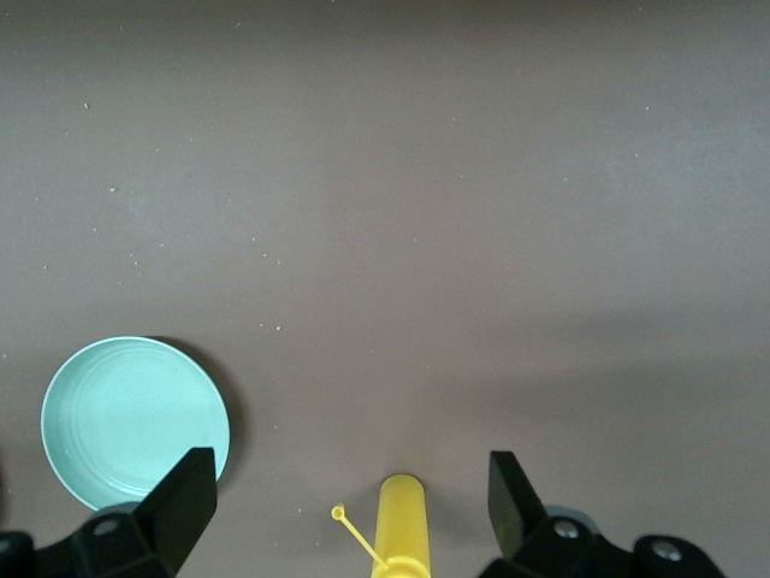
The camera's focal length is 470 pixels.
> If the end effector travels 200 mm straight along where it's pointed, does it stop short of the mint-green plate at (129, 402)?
Yes.
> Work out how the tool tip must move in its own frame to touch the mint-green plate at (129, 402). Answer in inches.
Left: 10.4 in; down: 3.9 in; forward: 12.8 in.
